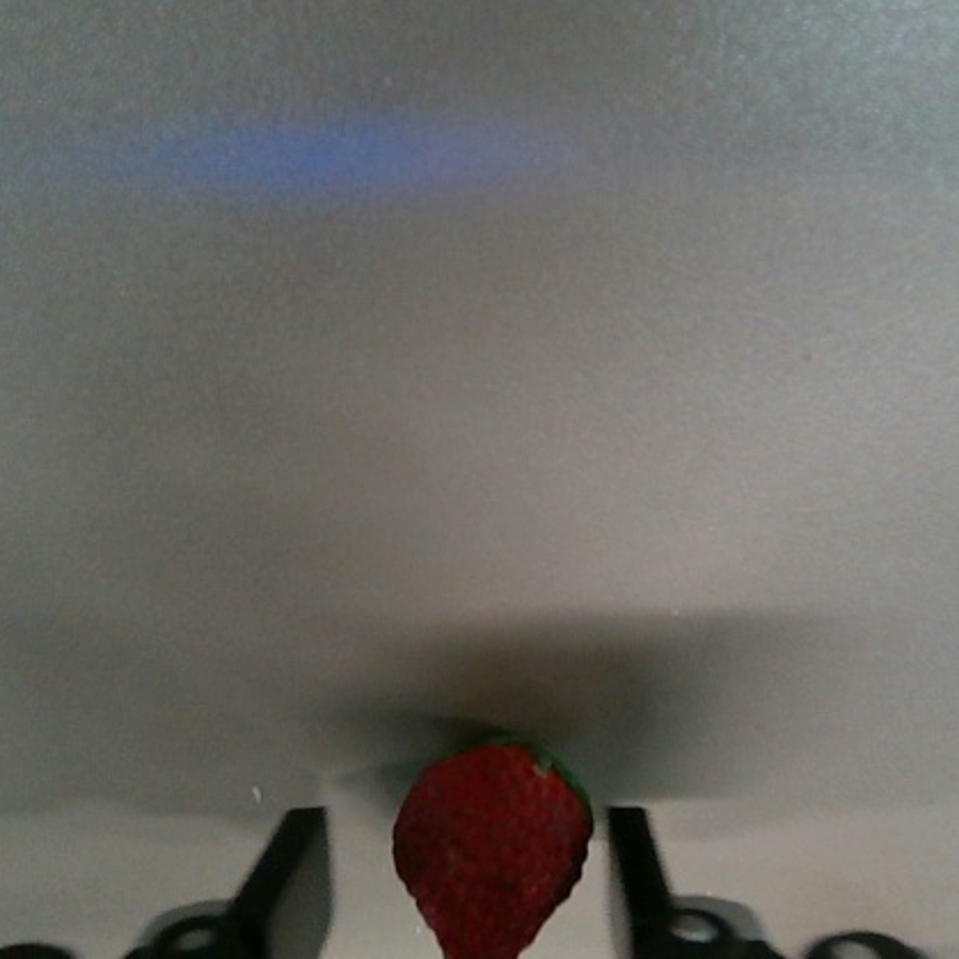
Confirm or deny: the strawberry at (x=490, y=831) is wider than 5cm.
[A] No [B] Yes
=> [A] No
